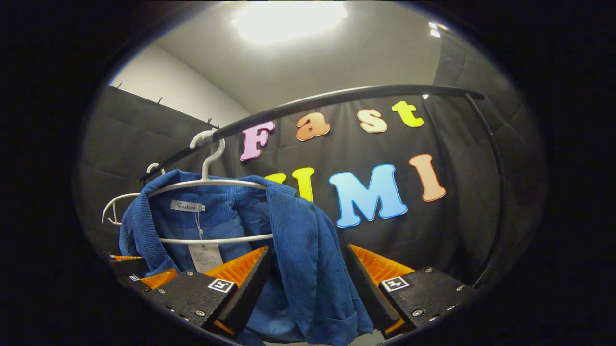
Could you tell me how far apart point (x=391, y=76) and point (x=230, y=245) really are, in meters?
2.930 meters
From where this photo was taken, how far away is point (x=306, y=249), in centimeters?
18.8 centimeters
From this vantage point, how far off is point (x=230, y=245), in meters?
0.193 meters
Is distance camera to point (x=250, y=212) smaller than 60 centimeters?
yes
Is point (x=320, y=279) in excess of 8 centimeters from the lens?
yes
